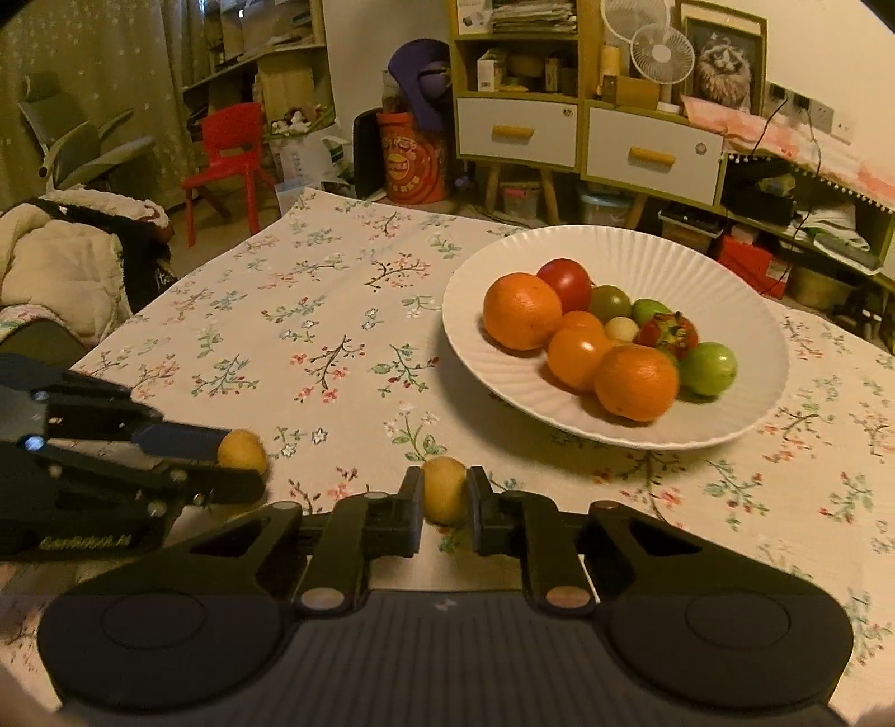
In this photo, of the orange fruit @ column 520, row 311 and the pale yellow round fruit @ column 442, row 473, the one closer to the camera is the pale yellow round fruit.
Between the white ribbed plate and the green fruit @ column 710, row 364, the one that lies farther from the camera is the white ribbed plate.
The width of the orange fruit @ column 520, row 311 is 3 centimeters.
